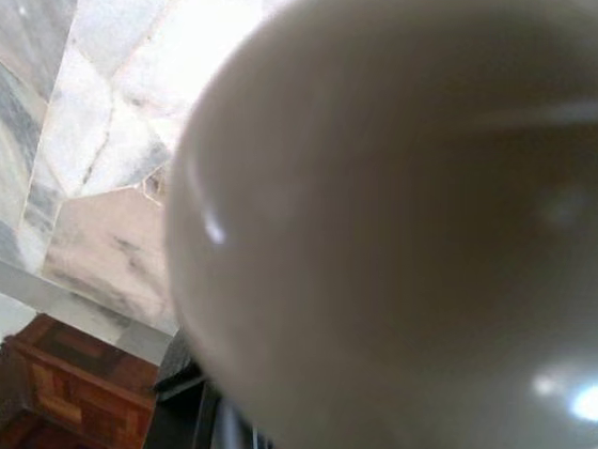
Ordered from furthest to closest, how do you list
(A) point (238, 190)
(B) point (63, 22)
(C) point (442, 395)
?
1. (B) point (63, 22)
2. (A) point (238, 190)
3. (C) point (442, 395)

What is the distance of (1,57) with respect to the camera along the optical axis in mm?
841

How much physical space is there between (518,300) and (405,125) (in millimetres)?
34

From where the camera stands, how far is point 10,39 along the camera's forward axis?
0.814 meters

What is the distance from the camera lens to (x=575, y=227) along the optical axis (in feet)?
0.223

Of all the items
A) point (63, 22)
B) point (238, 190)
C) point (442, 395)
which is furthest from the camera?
point (63, 22)

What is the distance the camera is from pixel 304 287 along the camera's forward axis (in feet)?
0.218

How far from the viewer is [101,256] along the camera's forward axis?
1.070 meters

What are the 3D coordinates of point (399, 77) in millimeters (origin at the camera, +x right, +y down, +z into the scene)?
(21, -30, 90)

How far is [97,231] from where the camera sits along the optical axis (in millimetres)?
1023

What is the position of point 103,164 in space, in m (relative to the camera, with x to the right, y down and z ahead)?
(-0.418, -0.129, 0.905)

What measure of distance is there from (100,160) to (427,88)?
3.087ft

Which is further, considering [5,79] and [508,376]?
[5,79]

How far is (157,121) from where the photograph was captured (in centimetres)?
80.9

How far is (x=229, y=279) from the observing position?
7.5 centimetres

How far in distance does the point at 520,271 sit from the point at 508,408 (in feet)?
0.066

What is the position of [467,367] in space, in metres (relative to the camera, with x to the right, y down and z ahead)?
(0.024, 0.020, 0.062)

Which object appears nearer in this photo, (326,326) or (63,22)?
(326,326)

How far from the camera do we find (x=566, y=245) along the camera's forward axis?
67 mm

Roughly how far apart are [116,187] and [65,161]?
130 mm

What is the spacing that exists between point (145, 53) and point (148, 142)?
0.561 feet

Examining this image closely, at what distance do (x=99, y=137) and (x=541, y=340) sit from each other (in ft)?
3.093

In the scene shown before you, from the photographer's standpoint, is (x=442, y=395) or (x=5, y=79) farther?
(x=5, y=79)
